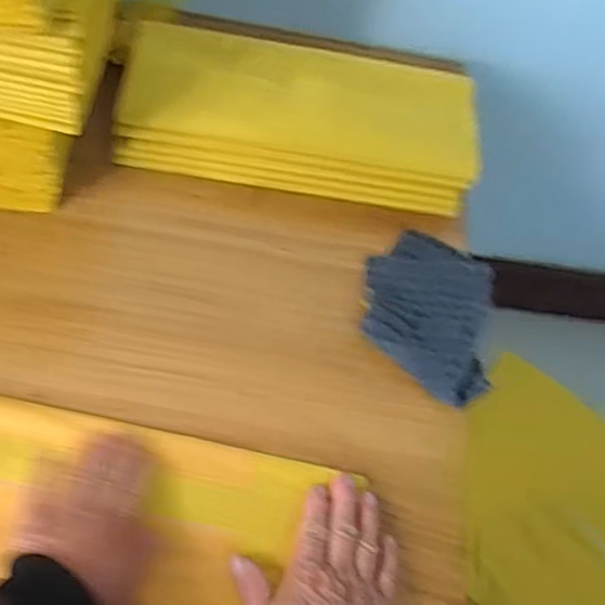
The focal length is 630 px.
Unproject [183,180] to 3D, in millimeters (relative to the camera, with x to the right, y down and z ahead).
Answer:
(-118, -111, 616)

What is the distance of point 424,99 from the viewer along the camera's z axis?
2.068 ft

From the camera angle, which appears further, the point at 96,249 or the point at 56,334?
the point at 96,249

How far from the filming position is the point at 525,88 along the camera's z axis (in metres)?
1.140

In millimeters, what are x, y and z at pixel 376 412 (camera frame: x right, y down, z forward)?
(52, 90, 517)

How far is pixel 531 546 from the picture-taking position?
78.1 centimetres

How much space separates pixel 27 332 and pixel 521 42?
2.917 feet

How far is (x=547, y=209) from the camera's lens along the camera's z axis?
47.42 inches

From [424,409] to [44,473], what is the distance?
291 mm

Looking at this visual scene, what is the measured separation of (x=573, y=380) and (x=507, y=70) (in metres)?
0.553

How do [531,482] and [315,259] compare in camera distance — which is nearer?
[315,259]

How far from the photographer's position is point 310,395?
0.526 m

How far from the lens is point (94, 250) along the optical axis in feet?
1.834

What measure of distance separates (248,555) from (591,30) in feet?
3.082

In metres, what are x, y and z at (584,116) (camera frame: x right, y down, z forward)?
(0.389, -0.254, 1.136)

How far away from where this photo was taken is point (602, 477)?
2.544ft

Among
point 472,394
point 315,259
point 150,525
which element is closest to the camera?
point 150,525

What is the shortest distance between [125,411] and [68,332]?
8.8cm

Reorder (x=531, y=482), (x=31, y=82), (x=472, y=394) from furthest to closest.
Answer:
(x=531, y=482)
(x=472, y=394)
(x=31, y=82)

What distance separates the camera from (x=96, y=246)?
56.2cm

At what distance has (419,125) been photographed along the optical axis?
631 mm

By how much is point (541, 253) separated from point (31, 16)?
98.6 cm
